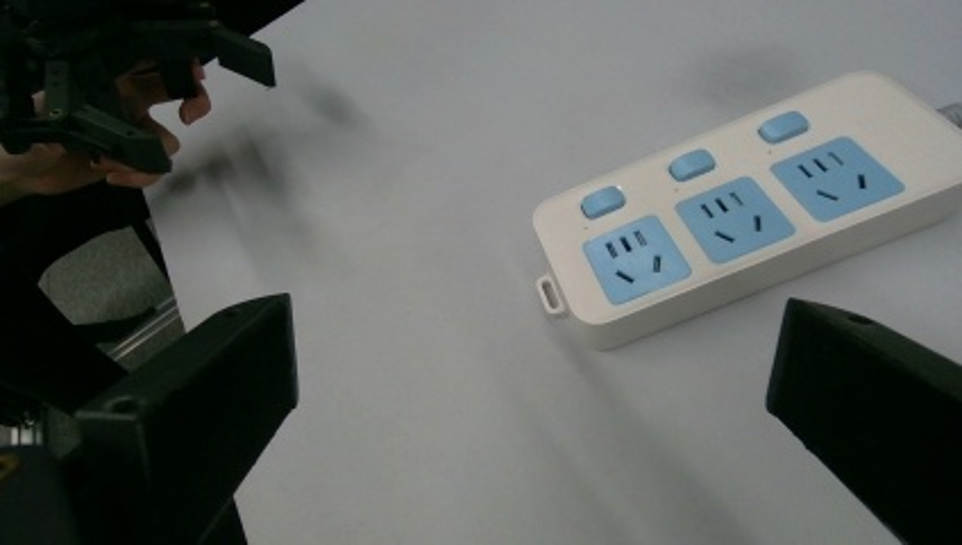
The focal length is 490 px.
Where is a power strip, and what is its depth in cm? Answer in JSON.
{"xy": [827, 175], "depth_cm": 19.3}
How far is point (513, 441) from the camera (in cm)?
20.9
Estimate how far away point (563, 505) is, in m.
0.190
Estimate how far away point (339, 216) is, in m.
0.316
